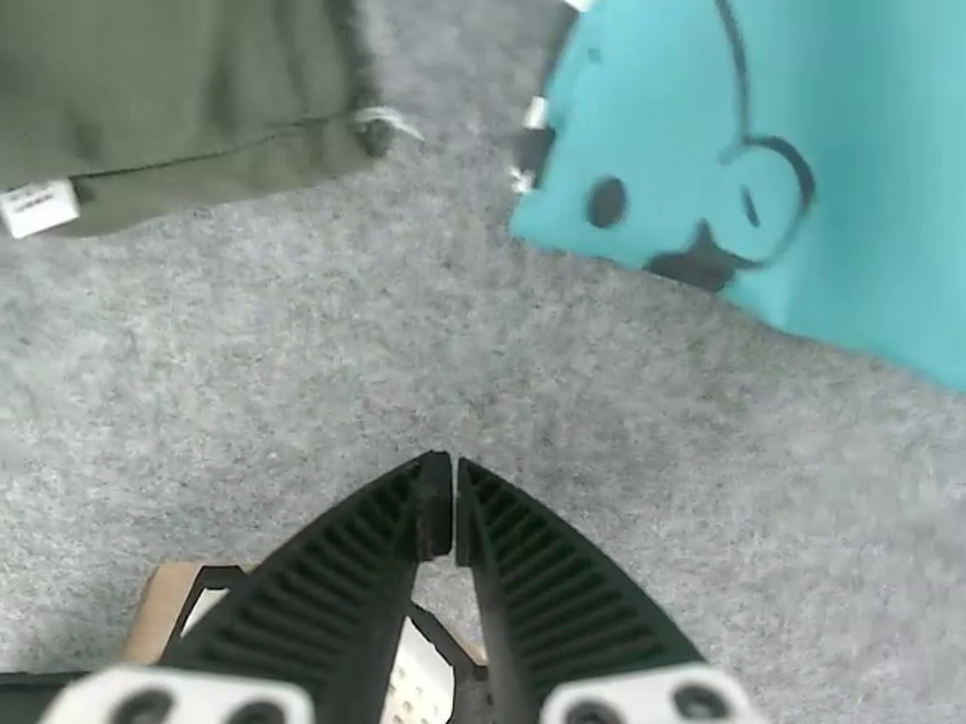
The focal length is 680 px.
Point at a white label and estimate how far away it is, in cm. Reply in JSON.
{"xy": [38, 210], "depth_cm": 18.9}
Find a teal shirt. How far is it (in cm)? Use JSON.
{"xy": [772, 166], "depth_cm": 15.1}
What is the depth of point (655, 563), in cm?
23.6
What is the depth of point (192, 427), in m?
0.219
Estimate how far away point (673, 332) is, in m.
0.202
